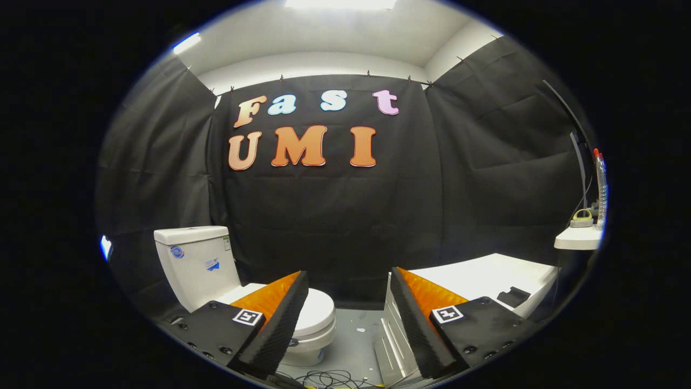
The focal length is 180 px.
Where in the image do you see a black cloth wall, and how far from the camera (in cm)? Don't guess: give NOT_FOUND if it isn't shown.
(334, 227), 109.4 cm
